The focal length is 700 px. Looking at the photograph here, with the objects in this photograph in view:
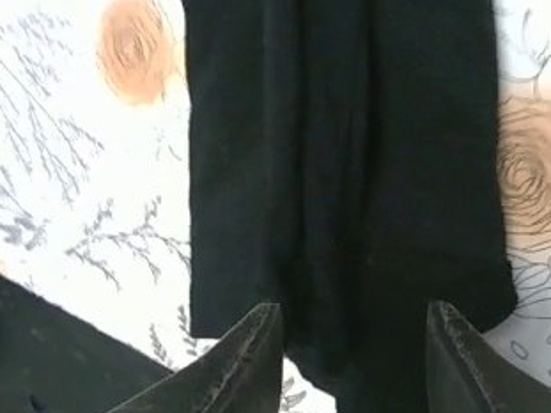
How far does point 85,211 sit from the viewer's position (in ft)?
0.94

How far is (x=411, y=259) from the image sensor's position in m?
0.19

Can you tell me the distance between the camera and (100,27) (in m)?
0.26

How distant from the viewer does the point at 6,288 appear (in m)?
0.34

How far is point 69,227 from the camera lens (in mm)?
294

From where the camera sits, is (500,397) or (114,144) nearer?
(500,397)

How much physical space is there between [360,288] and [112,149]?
12.0cm

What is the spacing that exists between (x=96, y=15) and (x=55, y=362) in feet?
0.51

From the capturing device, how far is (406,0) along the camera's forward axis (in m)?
0.18

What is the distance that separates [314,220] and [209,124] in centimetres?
5.3

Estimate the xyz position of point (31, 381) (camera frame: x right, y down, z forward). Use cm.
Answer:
(-11.4, 8.3, 33.8)

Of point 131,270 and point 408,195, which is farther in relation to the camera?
point 131,270

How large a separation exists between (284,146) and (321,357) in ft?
0.20

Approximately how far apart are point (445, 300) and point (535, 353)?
0.090 ft

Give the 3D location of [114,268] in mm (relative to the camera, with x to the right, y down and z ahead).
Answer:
(-62, 24, 281)

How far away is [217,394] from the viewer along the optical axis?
95 millimetres

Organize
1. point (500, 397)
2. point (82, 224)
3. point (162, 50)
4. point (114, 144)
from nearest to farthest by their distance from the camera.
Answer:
point (500, 397)
point (162, 50)
point (114, 144)
point (82, 224)

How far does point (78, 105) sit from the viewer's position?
0.907 ft

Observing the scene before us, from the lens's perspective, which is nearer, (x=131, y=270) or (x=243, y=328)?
(x=243, y=328)

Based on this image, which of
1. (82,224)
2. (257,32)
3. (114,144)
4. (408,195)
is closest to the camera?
(408,195)

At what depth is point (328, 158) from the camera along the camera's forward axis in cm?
19.1

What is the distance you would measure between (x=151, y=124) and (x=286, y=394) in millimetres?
105

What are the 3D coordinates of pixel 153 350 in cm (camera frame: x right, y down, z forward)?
(-4.7, 5.6, 27.4)
